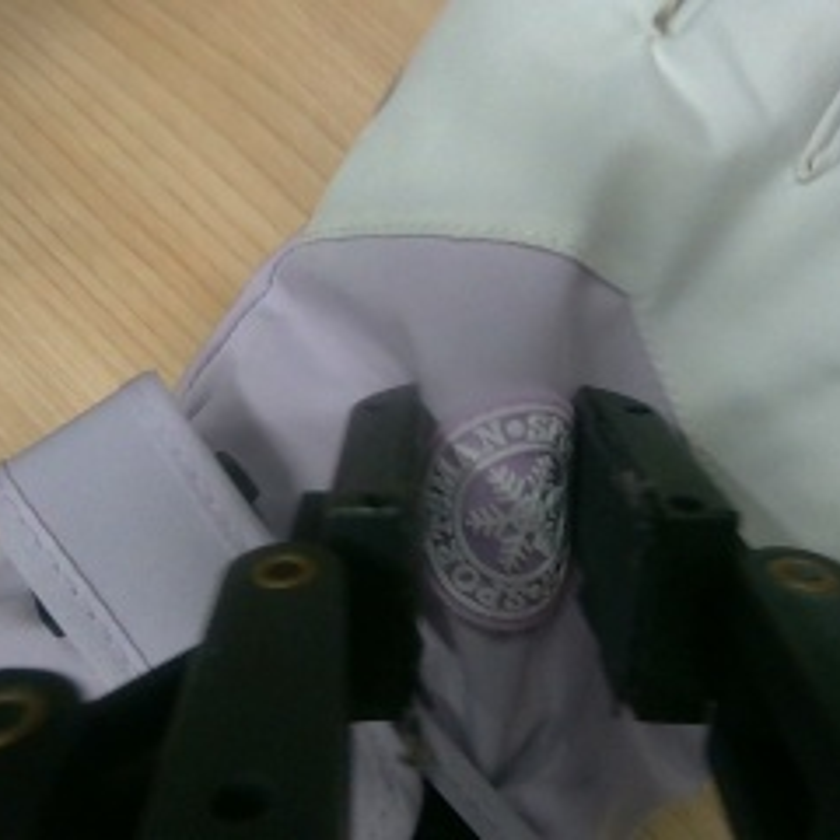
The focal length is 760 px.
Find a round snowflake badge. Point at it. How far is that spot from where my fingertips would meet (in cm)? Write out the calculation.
Where the fingertips would meet: at (482, 463), depth ≈ 11.2 cm
Round snowflake badge: at (505, 516), depth ≈ 9.5 cm
Ahead = object depth - fingertip depth = 9.5 - 11.2 = -1.7 cm
Right of the fingertips ≈ 0.2 cm
Down from the fingertips ≈ 0.6 cm
Straight-line distance = √(ahead² + right² + down²) = √((-1.7)² + 0.2² + 0.6²) = 1.8 cm
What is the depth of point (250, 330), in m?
0.114
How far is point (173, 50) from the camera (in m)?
0.199
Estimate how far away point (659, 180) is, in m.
0.105
